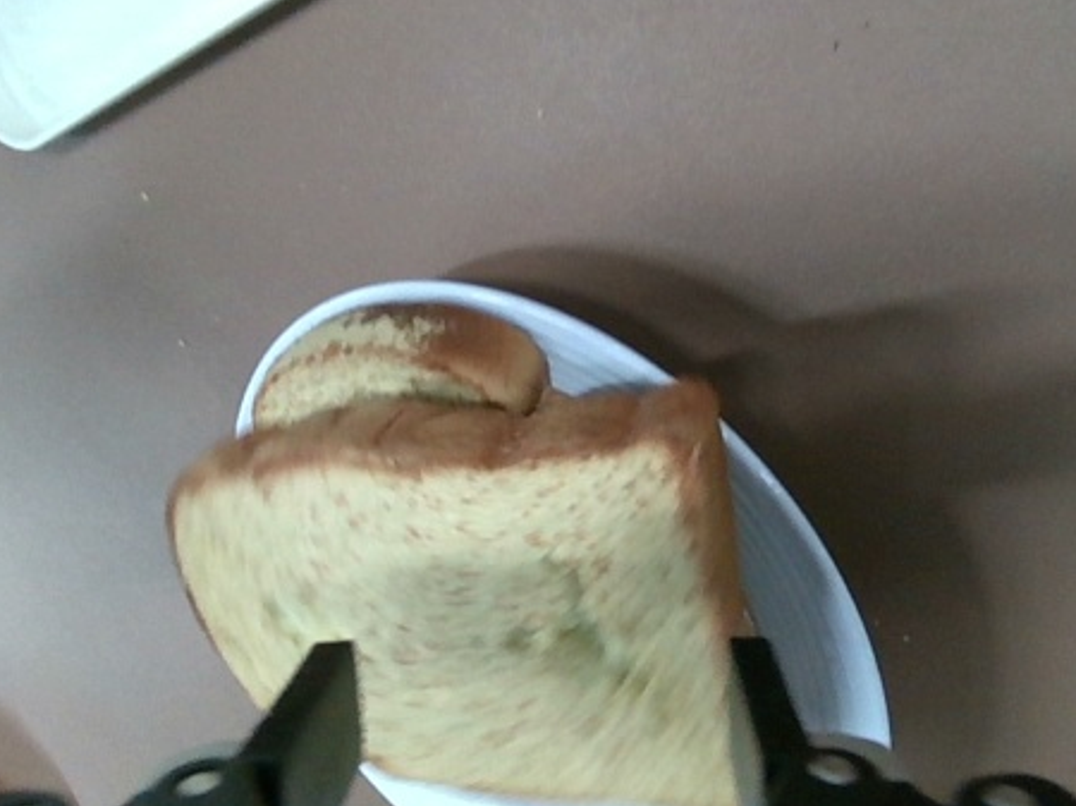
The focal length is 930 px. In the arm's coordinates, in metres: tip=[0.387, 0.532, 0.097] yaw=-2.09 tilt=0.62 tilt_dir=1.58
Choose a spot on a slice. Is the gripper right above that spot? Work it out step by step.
Slice: at (532, 579)
Where the gripper would land: (545, 671)
Offset right in the picture ≈ -0.003 m
Offset up in the picture ≈ 0.018 m
Picture right, in the arm's axes = (cos(yaw), sin(yaw)) = (cos(-2.09), sin(-2.09)) = (-0.496, -0.868)
Picture up, in the arm's axes = (-sin(yaw), cos(yaw)) = (0.868, -0.496)
Move = offset right × picture right + offset up × picture up = -0.003 × (-0.496, -0.868) + 0.018 × (0.868, -0.496) = (0.017, -0.006) m
Goal = tip + move = (0.387, 0.532) + (0.017, -0.006) = (0.404, 0.526) m
Length of the move = √(0.017² + (-0.006)²) = 0.018 m
Lined up (within 0.02 m)? 0.018 < 0.02, so yes
